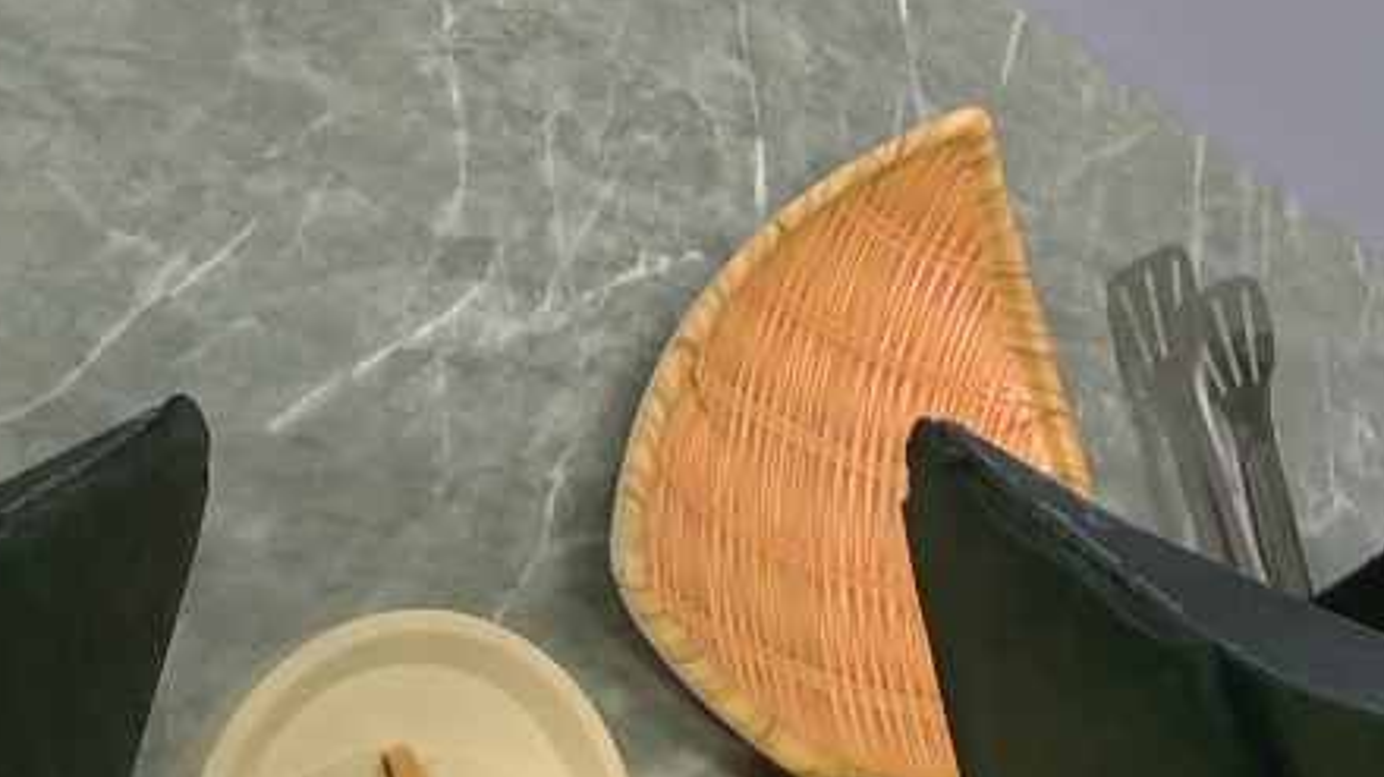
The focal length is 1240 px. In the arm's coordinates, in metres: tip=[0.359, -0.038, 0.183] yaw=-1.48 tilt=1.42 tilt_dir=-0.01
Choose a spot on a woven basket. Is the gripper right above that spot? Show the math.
Woven basket: at (872, 316)
Spot straight below the gripper: (141, 678)
Error right in the picture ≈ 0.211 m
Error up in the picture ≈ 0.144 m
Picture right, in the arm's axes = (cos(yaw), sin(yaw)) = (cos(-1.48), sin(-1.48)) = (0.091, -0.996)
Picture up, in the arm's axes = (-sin(yaw), cos(yaw)) = (0.996, 0.091)
Move = error right × picture right + error up × picture up = 0.211 × (0.091, -0.996) + 0.144 × (0.996, 0.091) = (0.163, -0.197) m
Goal = tip + move = (0.359, -0.038) + (0.163, -0.197) = (0.522, -0.235) m
Distance to move = √(0.163² + (-0.197)²) = 0.256 m
Lined up (within 0.02 m)? 0.256 ≥ 0.02, so no
